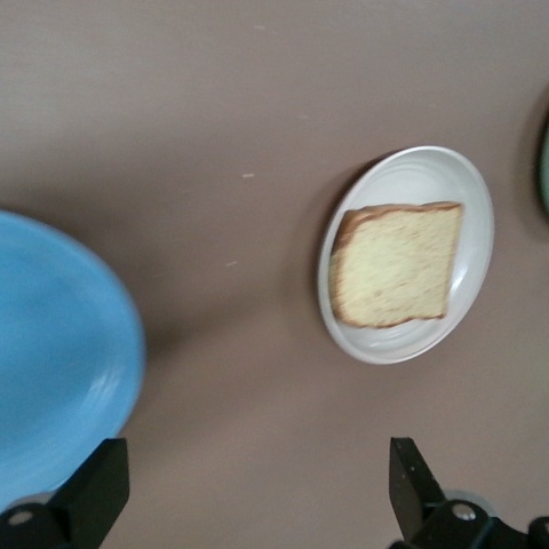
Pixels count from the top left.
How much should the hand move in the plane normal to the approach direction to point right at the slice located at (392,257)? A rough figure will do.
10cm to the right, then 6cm up
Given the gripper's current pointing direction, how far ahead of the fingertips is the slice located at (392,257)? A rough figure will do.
24cm
